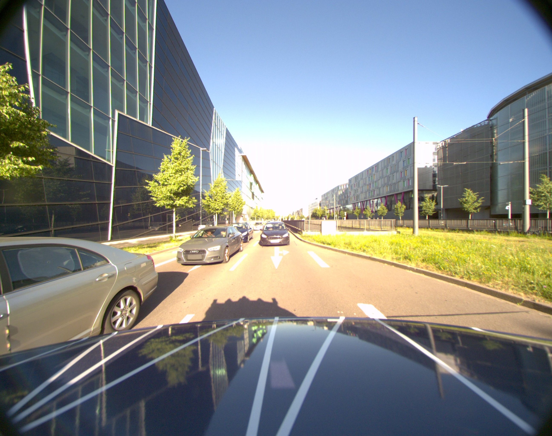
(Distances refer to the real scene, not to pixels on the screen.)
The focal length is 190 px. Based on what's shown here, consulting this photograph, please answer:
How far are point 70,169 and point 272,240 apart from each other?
482 inches

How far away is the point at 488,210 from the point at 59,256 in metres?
66.4

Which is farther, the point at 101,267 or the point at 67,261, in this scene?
the point at 101,267

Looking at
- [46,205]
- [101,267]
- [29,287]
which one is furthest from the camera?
[46,205]

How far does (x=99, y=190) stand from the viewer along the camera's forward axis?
505 inches

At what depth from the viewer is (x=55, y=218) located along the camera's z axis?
33.8ft

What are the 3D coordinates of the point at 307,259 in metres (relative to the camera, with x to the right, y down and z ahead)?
(1.26, 1.64, 8.00)

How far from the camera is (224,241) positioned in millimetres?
7709

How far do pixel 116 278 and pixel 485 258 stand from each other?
10962 millimetres

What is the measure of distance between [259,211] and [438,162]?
5471 centimetres

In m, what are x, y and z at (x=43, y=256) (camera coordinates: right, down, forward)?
(-2.60, 0.40, 2.16)

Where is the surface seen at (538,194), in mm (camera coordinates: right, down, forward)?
(34907, -3408, 25930)

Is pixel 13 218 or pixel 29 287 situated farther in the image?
pixel 13 218

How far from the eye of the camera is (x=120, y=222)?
47.9ft

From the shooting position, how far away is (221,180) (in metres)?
24.0

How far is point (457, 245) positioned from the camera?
31.1ft

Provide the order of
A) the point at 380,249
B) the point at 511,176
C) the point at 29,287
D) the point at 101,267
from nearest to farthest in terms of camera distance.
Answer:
1. the point at 29,287
2. the point at 101,267
3. the point at 380,249
4. the point at 511,176

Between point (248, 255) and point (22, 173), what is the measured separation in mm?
7433

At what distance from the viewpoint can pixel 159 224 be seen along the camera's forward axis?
19221 millimetres

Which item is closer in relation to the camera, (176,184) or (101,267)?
(101,267)

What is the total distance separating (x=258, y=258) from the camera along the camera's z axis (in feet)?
28.2

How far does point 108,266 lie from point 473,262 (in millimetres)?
9330

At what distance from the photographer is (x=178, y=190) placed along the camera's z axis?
42.7 feet
